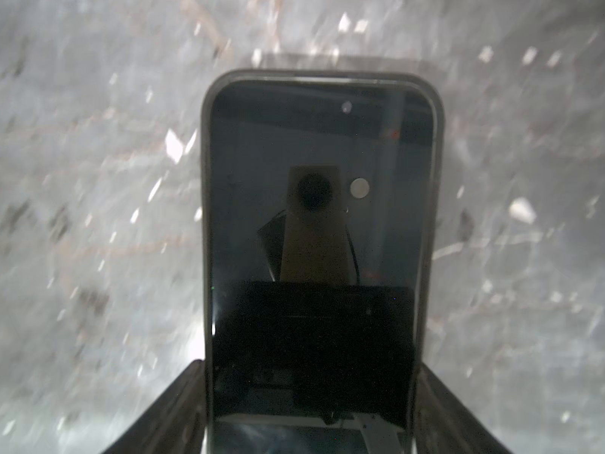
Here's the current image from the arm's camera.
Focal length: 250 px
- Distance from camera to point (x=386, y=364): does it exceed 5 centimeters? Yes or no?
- Yes.
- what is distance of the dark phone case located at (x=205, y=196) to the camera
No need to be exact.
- 9 centimeters.
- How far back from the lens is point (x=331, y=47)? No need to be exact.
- Its depth is about 9 centimeters.
